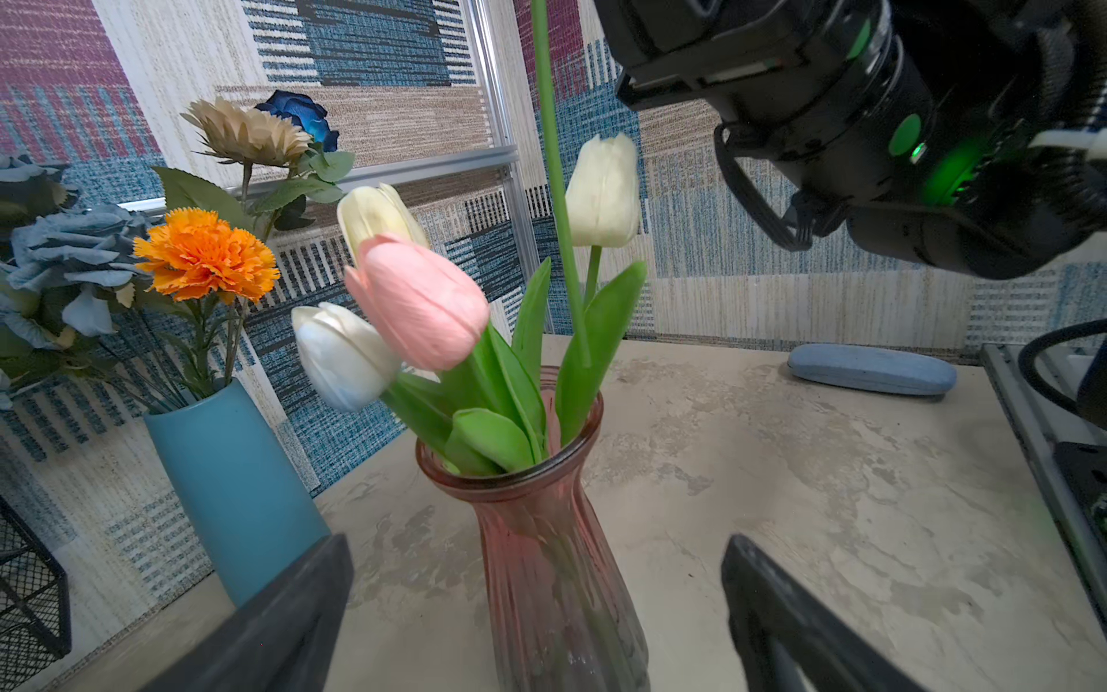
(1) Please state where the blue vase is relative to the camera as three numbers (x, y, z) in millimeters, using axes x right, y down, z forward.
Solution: (-268, 141, 362)
